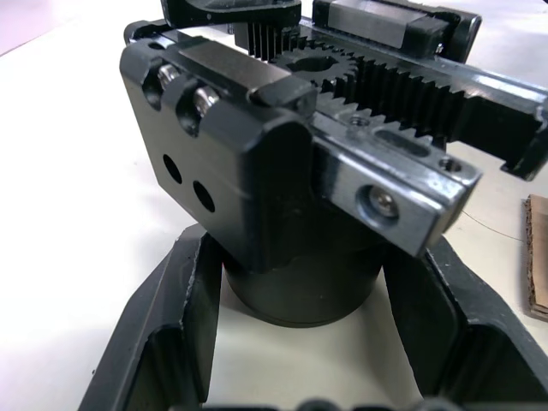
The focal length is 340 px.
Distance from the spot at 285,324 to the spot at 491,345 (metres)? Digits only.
0.046
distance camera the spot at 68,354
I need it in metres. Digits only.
0.081
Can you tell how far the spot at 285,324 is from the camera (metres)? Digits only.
0.087
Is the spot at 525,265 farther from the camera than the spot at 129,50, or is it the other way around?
spot at 525,265
